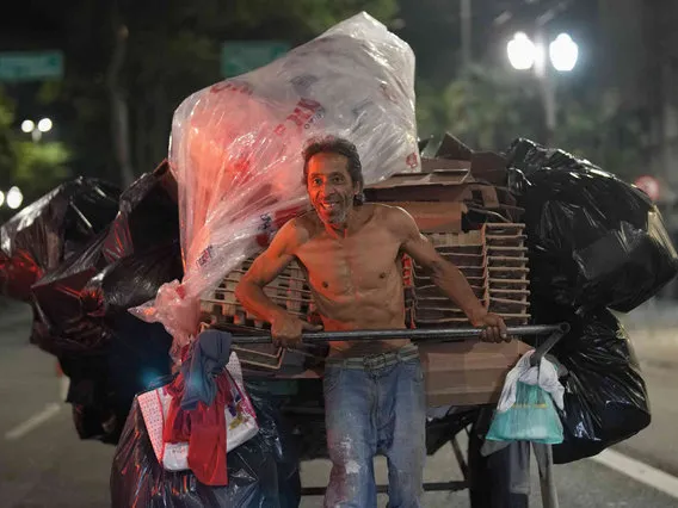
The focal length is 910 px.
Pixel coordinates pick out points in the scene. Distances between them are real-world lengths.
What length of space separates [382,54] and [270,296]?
134 centimetres

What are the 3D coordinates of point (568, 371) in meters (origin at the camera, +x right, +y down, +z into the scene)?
(1.00, 0.51, 3.97)

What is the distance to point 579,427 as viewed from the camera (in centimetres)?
390

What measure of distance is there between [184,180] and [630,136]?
89.7 feet

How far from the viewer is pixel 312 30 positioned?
24.2 meters

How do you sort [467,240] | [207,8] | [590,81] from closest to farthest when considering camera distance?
[467,240], [207,8], [590,81]

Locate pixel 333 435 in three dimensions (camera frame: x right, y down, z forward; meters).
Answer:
(-0.02, 0.66, 3.31)

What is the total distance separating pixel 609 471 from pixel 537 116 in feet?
81.6

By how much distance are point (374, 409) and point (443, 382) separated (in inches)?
12.2

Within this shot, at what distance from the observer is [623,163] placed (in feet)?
93.4

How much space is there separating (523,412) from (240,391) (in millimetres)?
1035

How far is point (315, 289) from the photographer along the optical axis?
3429 mm

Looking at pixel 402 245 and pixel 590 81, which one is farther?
pixel 590 81

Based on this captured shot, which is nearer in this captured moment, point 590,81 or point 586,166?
point 586,166

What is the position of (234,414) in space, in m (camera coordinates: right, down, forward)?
(-0.36, 0.55, 3.10)

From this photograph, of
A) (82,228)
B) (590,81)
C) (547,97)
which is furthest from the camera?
(590,81)

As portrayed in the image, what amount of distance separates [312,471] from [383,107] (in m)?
3.87

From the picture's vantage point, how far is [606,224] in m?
3.86

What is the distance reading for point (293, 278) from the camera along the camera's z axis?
11.8ft

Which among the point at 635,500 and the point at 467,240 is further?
the point at 635,500

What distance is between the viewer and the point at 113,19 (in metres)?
24.0

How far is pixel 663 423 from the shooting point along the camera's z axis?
860 cm

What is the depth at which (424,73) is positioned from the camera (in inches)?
1350
